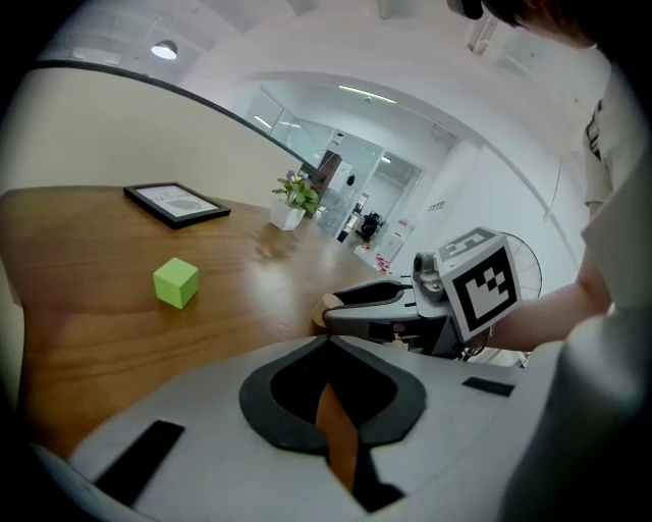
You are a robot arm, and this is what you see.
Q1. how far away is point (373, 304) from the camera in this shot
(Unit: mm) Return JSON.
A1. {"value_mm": 151}

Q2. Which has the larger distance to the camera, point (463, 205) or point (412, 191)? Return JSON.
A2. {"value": "point (412, 191)"}

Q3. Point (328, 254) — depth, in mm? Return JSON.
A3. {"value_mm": 411}

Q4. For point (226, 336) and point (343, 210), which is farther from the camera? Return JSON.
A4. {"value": "point (343, 210)"}

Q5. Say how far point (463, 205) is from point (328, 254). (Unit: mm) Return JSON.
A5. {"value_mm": 1498}

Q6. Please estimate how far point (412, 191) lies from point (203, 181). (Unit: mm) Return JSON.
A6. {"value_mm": 3287}

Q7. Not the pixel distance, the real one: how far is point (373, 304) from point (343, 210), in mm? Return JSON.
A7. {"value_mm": 3457}

